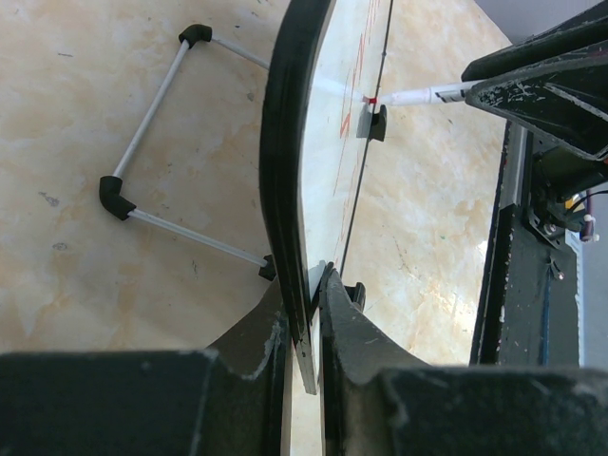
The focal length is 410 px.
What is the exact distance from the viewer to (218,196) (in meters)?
0.261

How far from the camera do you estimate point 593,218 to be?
0.536 meters

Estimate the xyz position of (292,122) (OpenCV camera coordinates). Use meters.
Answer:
(-0.002, -0.019, 0.072)

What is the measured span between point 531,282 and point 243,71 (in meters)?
0.345

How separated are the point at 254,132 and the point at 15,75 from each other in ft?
0.466

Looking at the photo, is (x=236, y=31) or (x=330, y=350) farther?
(x=236, y=31)

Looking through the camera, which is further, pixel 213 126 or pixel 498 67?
pixel 213 126

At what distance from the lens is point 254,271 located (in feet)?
0.845

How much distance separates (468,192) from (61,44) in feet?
1.207

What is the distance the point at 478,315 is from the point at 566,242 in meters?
0.207

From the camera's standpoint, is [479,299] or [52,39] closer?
[52,39]

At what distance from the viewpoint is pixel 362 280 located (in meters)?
0.301

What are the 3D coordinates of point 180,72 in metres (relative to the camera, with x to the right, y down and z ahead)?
(-0.084, -0.105, 0.277)

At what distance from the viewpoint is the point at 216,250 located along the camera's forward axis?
0.248 m

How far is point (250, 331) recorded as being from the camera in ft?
0.308

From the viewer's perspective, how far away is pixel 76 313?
0.199 m

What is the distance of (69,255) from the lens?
20.6cm
